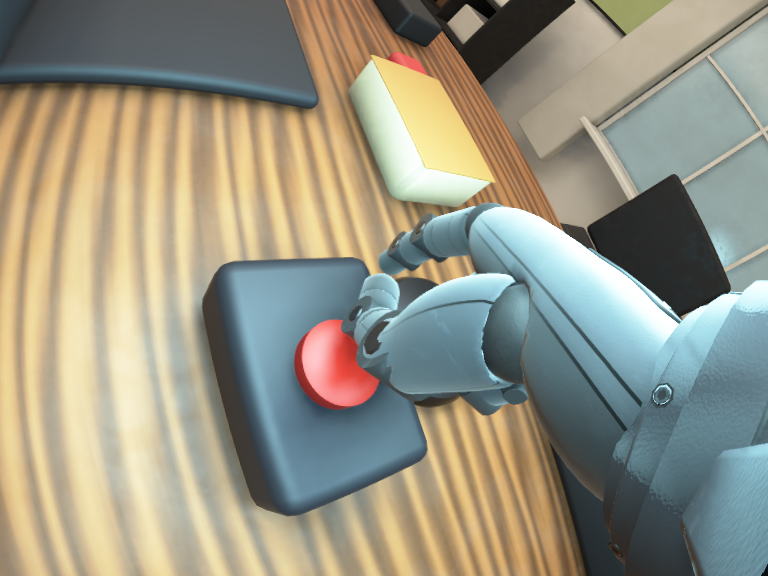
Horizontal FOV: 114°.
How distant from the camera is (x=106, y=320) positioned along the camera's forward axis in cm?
16.0

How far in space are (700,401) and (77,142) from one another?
297 mm

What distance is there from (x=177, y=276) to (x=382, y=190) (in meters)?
0.196

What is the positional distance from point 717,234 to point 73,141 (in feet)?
7.889

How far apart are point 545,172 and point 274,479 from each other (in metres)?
2.672

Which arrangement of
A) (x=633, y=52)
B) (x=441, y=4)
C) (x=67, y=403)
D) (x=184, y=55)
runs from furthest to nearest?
1. (x=441, y=4)
2. (x=633, y=52)
3. (x=184, y=55)
4. (x=67, y=403)

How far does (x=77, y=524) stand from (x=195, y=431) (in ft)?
0.263

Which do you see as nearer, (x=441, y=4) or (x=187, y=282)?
(x=187, y=282)

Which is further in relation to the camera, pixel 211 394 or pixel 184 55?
pixel 184 55

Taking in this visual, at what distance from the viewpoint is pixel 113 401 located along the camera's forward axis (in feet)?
0.484

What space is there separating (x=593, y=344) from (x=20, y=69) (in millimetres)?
338

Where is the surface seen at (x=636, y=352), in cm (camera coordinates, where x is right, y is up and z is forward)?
(4.3, -1.1, 5.5)

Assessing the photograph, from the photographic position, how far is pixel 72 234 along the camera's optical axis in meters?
0.162

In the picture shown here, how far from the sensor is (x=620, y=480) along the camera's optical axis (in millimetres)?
47

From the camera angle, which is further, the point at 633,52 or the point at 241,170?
the point at 633,52

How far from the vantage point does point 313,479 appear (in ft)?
0.474

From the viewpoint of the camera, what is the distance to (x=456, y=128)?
0.360 meters

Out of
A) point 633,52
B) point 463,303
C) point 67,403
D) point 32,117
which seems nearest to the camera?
point 463,303

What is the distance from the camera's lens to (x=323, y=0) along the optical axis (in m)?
0.453

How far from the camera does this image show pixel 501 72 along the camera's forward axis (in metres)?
2.535

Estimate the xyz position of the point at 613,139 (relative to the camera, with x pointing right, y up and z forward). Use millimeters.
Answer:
(1386, 897, 1918)

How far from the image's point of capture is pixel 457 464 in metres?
0.254

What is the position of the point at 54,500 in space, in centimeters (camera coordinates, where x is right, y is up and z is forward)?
(-14.9, -9.6, 10.9)
